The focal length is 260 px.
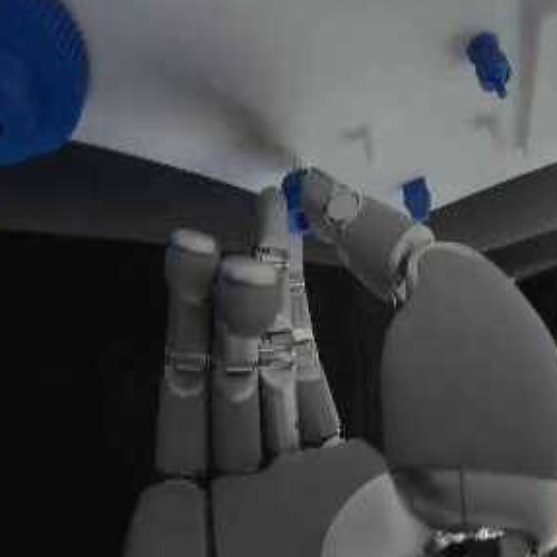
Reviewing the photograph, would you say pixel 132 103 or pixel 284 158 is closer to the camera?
pixel 132 103

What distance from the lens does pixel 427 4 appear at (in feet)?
0.196

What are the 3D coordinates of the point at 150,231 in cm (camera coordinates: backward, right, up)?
(-20.5, -10.5, 3.0)

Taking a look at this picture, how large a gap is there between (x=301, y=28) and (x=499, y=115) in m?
0.118

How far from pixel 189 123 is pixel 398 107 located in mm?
96

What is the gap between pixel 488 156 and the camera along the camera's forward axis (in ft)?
0.455

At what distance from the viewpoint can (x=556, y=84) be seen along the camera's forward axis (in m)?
0.065

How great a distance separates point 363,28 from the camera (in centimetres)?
7.2

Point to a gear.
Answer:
(10, 66)

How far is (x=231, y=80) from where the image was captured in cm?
9.1

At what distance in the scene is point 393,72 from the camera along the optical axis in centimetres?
8.9

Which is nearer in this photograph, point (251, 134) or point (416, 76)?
point (416, 76)

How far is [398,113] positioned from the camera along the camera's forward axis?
111 mm

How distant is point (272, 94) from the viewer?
0.099 m

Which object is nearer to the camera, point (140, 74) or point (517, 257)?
point (140, 74)

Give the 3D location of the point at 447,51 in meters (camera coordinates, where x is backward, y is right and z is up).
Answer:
(-0.075, 0.061, 0.074)

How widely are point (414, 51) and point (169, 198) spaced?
6.04 inches

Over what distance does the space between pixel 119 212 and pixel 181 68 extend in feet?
0.381
